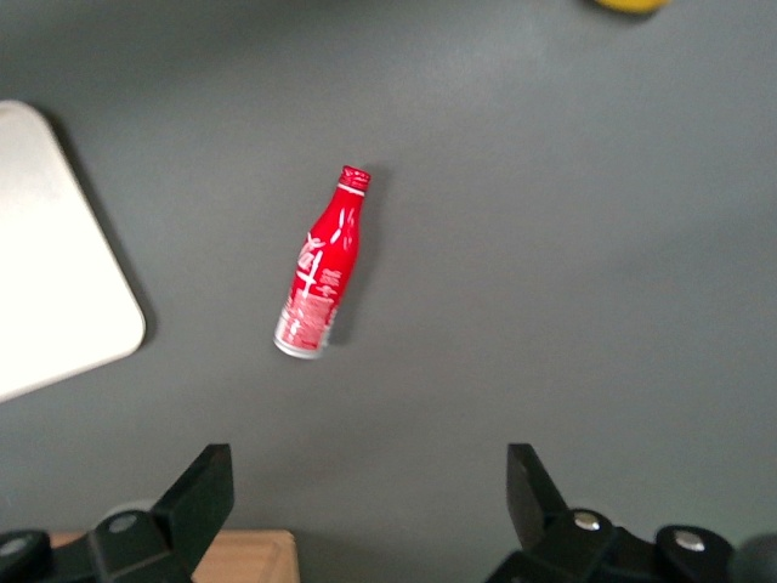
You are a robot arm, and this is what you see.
How wide must the gripper open to fit around the bottle seen at (330, 249) in inches?
Answer: 1.9in
What's your best estimate of how long the bottle seen at (330, 249) is in inches?
Answer: 7.2in
